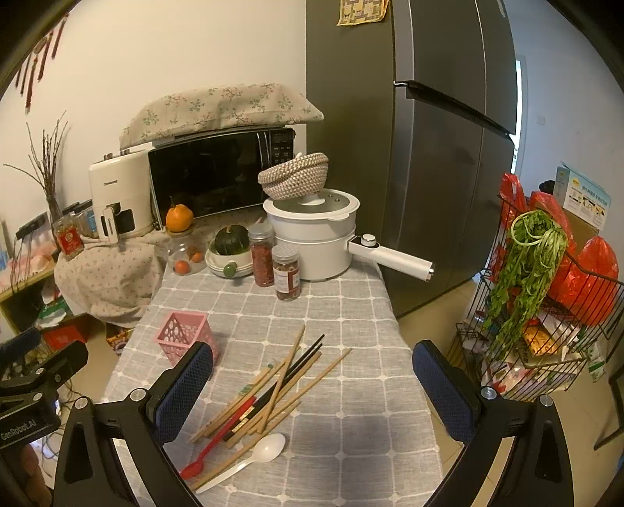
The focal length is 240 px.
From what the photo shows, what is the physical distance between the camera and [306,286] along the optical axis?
582mm

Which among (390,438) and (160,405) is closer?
(160,405)

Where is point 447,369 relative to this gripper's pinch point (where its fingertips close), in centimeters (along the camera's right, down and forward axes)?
(5.0, 0.0, -5.3)

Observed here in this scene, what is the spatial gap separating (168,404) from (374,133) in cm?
72.6

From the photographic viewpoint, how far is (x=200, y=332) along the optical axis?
338 mm

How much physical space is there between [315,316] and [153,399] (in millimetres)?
446

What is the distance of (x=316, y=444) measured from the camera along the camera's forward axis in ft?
0.92

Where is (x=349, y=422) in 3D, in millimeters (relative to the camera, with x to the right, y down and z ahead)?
(53, 219, 307)

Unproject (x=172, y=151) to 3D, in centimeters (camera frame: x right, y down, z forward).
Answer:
(-39.2, -34.0, 51.9)

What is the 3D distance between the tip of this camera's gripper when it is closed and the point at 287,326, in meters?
0.36

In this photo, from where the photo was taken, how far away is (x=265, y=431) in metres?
0.29

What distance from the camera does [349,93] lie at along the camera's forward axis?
0.61 m

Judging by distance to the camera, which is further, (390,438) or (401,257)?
(401,257)

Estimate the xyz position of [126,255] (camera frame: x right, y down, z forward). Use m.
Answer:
(-0.599, -0.062, 0.597)

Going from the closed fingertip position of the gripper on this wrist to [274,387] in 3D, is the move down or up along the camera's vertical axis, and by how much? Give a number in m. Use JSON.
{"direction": "down", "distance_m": 0.148}

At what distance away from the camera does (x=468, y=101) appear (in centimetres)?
48.5

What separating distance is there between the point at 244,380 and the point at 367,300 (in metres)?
0.32

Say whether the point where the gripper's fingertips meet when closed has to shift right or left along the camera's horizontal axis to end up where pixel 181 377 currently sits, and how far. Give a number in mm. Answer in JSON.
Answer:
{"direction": "left", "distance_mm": 52}

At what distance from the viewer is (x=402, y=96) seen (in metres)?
0.45

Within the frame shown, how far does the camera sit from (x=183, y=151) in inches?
21.10

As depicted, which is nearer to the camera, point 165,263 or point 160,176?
point 160,176

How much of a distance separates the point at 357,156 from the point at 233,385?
712 mm

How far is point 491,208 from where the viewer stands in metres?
0.85

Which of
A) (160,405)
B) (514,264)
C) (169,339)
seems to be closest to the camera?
(160,405)

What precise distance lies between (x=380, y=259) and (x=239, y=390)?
38.7cm

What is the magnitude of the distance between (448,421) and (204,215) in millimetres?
749

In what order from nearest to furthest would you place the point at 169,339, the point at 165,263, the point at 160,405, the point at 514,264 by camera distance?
the point at 160,405
the point at 514,264
the point at 169,339
the point at 165,263
